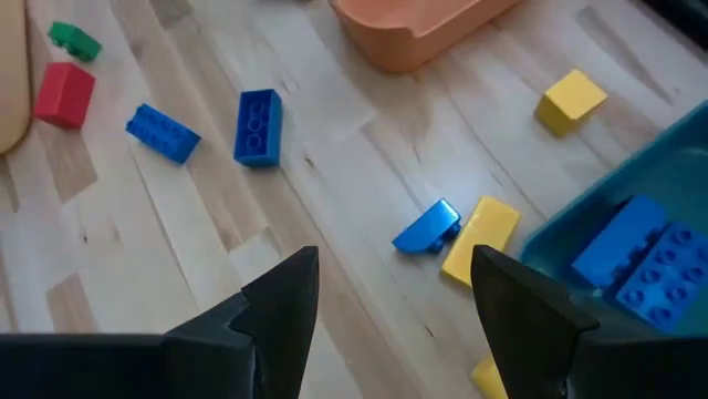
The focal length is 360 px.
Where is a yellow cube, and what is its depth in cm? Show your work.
Pixel: (573, 98)
Edge pixels: (552, 87), (584, 119)
Apparent size = √((584 − 552)² + (119 − 87)²) = 45 px
Real size ≈ 3.2 cm
Distance = focal length × real size ÷ apparent size = 360 × 3.2 ÷ 45 = 25.6 cm
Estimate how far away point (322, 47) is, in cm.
34.3
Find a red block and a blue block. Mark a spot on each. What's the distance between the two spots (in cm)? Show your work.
Red block: pixel (68, 83), depth ≈ 36.3 cm
Blue block: pixel (257, 149), depth ≈ 30.5 cm
Offset in the image plane ≈ 22.5 cm
Depth offset = 36.3 − 30.5 = 5.8 cm
Total distance = √(offset in the image plane² + depth offset²) = √(22.5² + 5.8²) = 23.2 cm
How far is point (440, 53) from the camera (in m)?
0.315
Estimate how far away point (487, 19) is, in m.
0.295
